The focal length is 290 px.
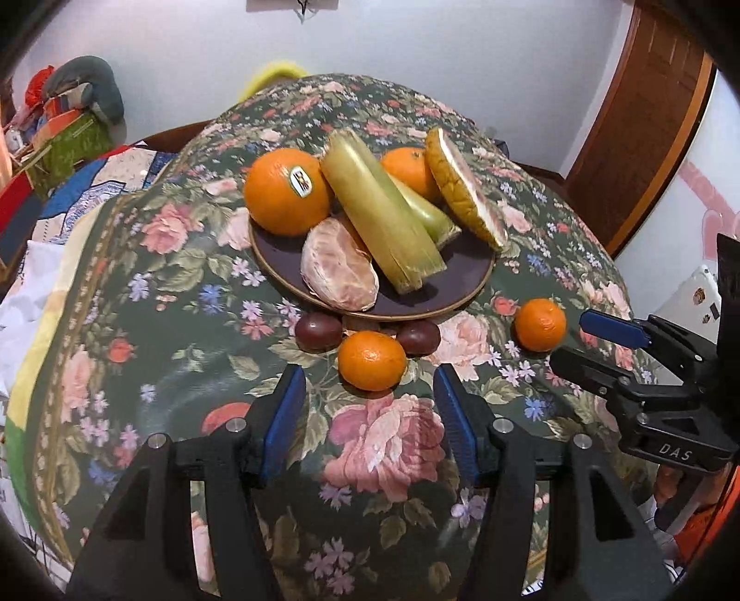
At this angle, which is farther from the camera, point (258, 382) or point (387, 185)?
point (387, 185)

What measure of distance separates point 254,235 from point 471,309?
0.519ft

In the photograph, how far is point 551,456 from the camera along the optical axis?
6.2 cm

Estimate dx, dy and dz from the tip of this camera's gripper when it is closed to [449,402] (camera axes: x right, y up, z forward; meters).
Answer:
(0.028, -0.002, -0.037)

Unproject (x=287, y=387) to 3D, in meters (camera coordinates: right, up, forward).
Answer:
(-0.031, -0.033, 0.099)

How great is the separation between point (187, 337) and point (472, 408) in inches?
5.91

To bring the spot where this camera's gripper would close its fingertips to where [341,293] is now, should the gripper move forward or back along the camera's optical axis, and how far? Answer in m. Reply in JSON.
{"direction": "forward", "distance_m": 0.022}

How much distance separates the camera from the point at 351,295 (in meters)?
0.155

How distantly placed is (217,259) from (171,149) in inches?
32.20

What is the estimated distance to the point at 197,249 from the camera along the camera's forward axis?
18.1 centimetres

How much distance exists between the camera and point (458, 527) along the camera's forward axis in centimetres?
9.8

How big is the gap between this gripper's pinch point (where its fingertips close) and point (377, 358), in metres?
0.007

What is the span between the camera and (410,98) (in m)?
0.521

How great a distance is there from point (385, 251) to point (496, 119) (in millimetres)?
1844

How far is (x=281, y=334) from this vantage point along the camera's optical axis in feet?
0.513

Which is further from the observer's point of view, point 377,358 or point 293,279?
point 293,279

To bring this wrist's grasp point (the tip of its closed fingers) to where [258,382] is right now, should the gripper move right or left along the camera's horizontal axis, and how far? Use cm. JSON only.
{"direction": "left", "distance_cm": 5.9}

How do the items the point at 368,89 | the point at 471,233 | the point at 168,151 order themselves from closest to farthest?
the point at 471,233 < the point at 368,89 < the point at 168,151

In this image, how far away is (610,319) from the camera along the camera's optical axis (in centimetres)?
14.8

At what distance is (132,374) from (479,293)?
0.767 ft

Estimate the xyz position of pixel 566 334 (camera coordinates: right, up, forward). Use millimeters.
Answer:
(154, -28, 184)

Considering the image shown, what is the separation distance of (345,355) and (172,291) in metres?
0.125

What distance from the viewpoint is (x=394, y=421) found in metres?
0.134

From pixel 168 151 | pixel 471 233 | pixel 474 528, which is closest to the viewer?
pixel 474 528

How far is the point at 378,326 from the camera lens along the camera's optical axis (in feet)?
0.558

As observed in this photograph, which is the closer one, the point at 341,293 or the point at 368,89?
the point at 341,293

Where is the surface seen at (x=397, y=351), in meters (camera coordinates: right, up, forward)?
(0.013, -0.026, 0.137)
